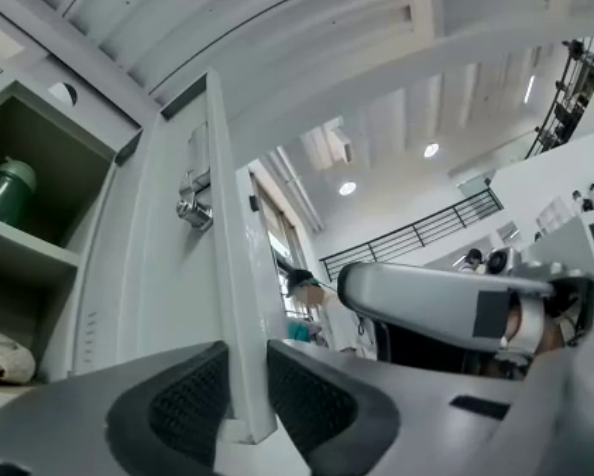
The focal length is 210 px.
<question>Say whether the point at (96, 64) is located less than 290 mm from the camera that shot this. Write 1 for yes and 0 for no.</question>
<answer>0</answer>
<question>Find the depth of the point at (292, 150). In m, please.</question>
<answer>4.523 m</answer>
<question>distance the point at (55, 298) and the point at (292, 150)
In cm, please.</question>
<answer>476.7 cm</answer>
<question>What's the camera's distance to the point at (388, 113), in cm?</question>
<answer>450.5 cm</answer>
